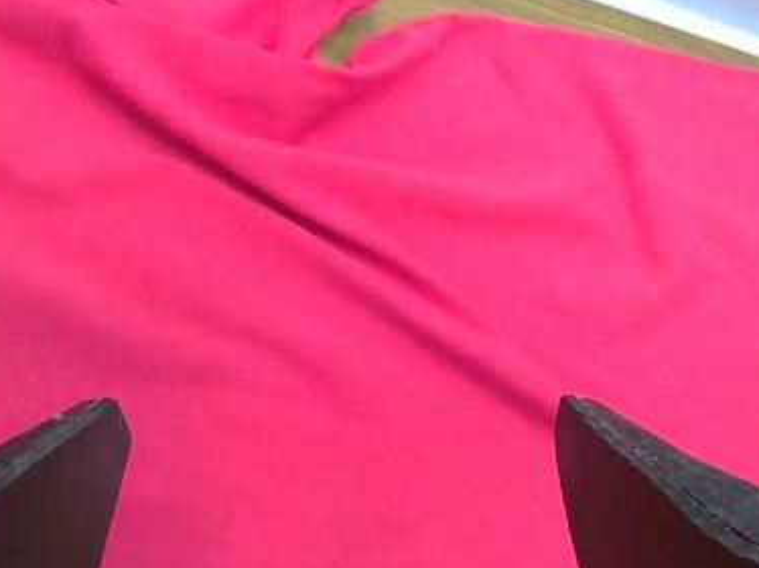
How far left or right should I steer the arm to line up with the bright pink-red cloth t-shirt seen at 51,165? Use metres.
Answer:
Looks like 0.109 m left.
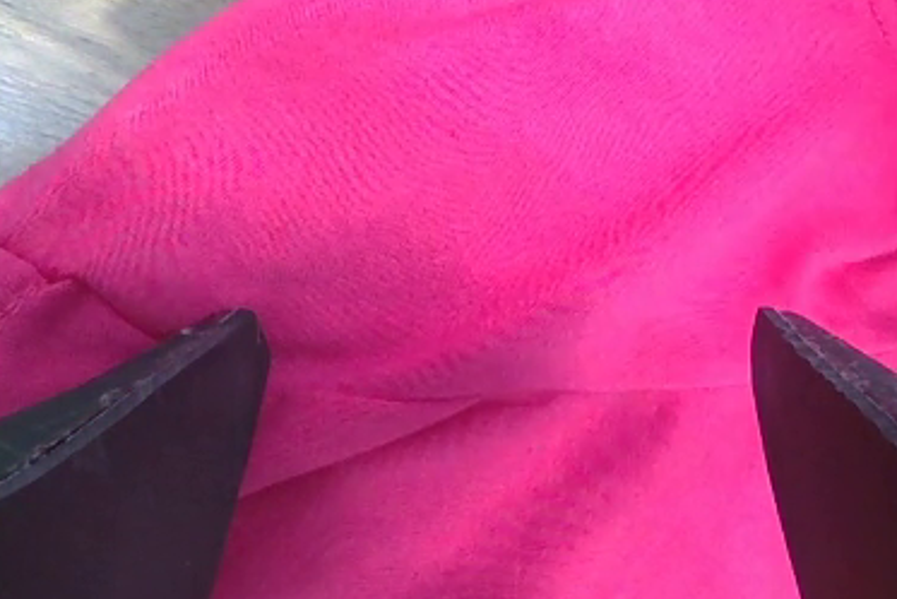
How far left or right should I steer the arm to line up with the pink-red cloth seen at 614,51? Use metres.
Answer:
Looks like 0.020 m right.
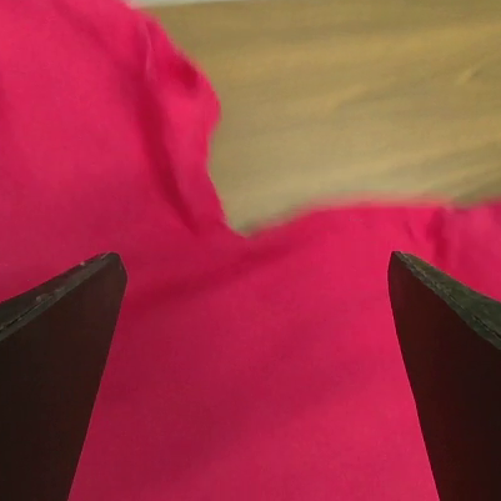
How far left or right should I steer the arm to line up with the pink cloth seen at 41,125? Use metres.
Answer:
Looks like 0.103 m left.
